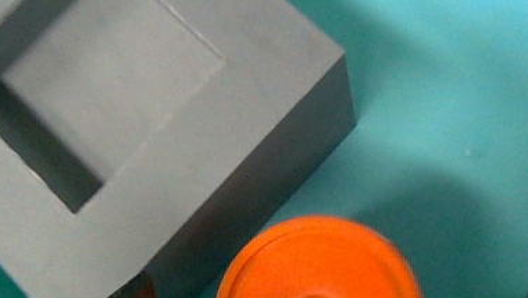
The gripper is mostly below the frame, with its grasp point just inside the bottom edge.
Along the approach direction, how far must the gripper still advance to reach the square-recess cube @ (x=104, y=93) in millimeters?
56 millimeters

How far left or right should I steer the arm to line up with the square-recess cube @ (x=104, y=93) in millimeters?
left: 65 millimeters

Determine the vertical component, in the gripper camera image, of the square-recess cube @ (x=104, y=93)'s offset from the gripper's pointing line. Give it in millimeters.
up: 14 millimeters

